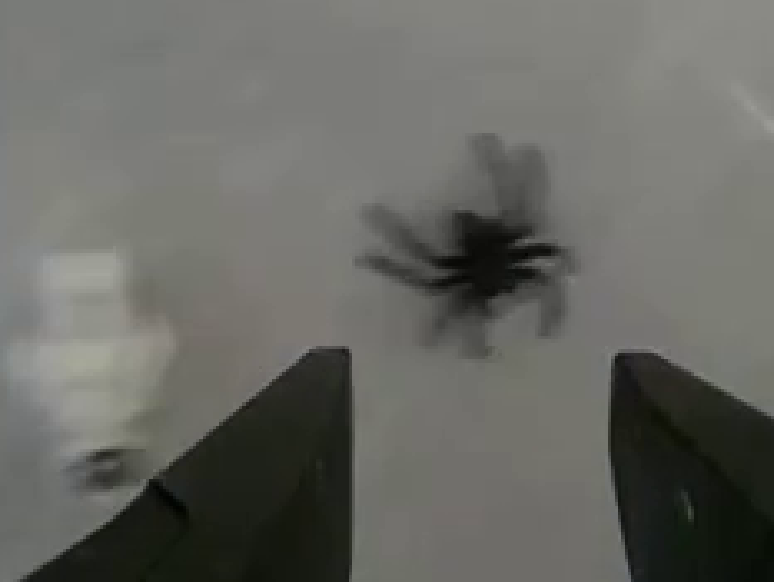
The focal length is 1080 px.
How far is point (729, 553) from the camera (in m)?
0.08
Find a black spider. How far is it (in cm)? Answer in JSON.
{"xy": [499, 267], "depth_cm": 16.5}
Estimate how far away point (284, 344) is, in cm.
15.8
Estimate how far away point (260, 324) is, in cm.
15.5
